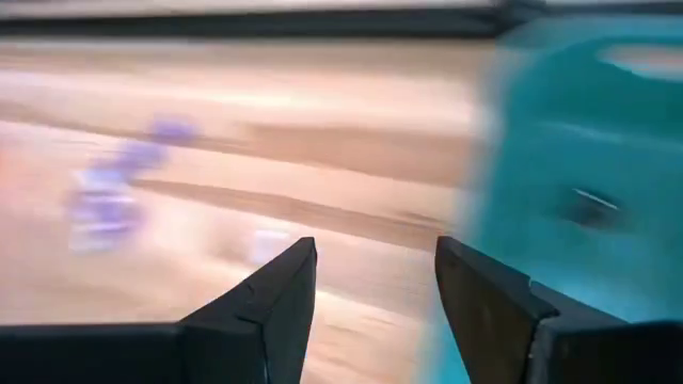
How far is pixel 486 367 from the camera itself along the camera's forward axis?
7.5 cm

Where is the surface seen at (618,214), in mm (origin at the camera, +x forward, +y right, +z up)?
(190, 150, -13)

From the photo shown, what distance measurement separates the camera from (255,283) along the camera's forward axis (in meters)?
0.072

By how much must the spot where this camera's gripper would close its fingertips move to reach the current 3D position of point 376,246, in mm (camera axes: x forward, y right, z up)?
(127, 9, -19)

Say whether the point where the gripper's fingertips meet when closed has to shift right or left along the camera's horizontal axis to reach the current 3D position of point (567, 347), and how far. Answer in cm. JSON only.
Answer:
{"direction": "right", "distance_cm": 2.2}

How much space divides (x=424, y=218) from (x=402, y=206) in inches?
0.63

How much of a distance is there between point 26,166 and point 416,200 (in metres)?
0.418

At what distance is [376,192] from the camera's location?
0.240 metres

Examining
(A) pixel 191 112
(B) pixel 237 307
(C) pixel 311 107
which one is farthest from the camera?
(A) pixel 191 112

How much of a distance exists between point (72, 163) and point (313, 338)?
0.999ft

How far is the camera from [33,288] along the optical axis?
0.343 m

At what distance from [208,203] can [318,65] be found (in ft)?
0.468

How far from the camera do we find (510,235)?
20.6cm

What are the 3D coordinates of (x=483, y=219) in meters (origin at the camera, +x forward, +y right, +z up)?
(0.212, 0.084, -0.017)

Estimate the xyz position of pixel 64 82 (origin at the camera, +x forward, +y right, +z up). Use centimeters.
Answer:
(36.4, -30.1, 11.6)

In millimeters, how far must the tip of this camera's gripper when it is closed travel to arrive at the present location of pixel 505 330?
47

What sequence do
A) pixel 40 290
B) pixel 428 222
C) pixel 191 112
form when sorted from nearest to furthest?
pixel 428 222 < pixel 191 112 < pixel 40 290

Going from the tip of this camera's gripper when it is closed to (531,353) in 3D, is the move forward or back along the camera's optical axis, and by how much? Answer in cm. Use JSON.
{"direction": "back", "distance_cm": 5.0}

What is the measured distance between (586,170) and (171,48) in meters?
0.346

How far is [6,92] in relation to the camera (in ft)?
1.295

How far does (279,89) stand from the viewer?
0.276 meters

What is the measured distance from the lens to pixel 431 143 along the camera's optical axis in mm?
232

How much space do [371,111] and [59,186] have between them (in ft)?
1.087

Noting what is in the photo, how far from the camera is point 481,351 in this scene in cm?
7.7

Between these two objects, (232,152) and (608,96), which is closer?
(608,96)

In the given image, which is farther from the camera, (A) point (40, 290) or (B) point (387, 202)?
(A) point (40, 290)

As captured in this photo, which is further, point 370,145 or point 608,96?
point 370,145
